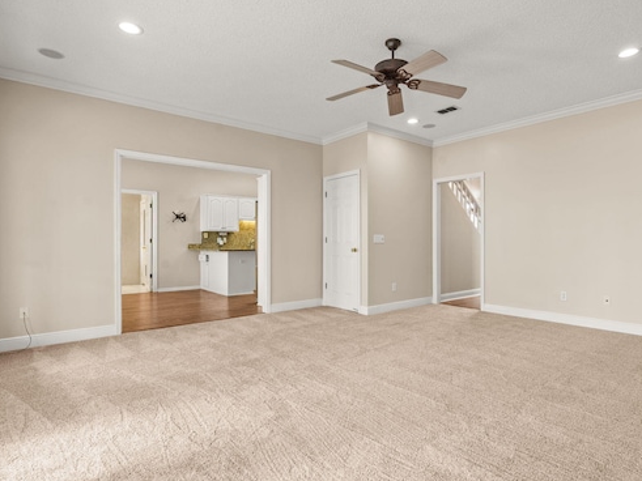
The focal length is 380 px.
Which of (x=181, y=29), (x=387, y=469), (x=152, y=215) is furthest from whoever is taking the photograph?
(x=152, y=215)

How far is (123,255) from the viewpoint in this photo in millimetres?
9559

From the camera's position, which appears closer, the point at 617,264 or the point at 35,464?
the point at 35,464

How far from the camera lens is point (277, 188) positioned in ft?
19.4

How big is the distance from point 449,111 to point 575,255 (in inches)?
99.8

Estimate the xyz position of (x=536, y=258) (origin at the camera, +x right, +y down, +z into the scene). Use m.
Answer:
(3.06, 0.25, 5.11)

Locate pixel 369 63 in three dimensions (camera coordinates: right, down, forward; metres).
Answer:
(0.48, -1.72, 3.63)

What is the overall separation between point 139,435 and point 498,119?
18.2 feet

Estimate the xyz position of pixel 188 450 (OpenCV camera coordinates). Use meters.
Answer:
(-0.69, 1.11, 2.03)

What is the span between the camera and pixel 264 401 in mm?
2617

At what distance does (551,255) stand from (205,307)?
533 cm

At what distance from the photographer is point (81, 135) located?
14.4ft

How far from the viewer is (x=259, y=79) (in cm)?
408

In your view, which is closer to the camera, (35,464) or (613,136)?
(35,464)

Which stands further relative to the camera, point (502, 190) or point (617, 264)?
point (502, 190)

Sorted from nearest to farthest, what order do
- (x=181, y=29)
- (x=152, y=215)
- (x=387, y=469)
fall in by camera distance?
(x=387, y=469) < (x=181, y=29) < (x=152, y=215)

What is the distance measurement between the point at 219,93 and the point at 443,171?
3.82 metres

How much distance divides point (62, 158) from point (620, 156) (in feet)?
21.1

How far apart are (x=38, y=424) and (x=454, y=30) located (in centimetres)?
403

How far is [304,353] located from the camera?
3.71 meters

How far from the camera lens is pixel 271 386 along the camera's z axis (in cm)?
290

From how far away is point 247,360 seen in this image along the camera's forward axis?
3552mm

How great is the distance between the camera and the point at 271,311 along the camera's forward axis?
5748 millimetres
